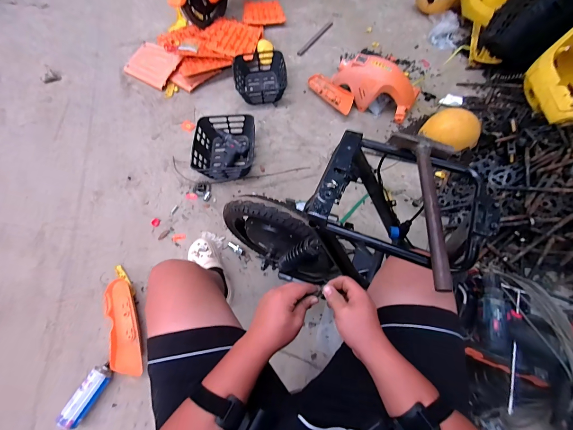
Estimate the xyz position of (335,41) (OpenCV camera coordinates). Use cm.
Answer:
(33.8, -118.5, 187.4)

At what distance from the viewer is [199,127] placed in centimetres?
135.3

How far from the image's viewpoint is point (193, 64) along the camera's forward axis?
169.2cm

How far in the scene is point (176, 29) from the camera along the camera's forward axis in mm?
2041

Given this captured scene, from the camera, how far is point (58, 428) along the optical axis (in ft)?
2.870

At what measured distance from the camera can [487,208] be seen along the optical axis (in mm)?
432

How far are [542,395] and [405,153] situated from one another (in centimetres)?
74.0

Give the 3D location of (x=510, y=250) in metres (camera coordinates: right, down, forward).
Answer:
(0.902, 0.142, 1.106)

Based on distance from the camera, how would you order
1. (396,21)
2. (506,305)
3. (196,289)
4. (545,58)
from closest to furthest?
1. (196,289)
2. (506,305)
3. (545,58)
4. (396,21)

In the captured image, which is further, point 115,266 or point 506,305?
point 115,266

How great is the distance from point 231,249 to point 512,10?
183.6 centimetres

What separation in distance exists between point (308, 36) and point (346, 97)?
72.6cm

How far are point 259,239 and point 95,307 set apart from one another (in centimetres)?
73.9

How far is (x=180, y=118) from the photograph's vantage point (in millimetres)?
1555

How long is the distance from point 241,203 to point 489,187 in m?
1.034

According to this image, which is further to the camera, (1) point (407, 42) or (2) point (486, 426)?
(1) point (407, 42)

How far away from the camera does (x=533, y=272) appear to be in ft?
3.409

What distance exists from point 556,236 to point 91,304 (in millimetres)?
1820

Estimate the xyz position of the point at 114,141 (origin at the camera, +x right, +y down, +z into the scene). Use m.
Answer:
(-0.947, -0.406, 1.513)

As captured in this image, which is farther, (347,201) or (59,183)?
(59,183)

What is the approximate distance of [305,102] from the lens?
1556 mm

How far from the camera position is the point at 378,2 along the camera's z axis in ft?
6.820

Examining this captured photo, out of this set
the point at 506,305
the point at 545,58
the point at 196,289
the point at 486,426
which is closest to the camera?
the point at 196,289
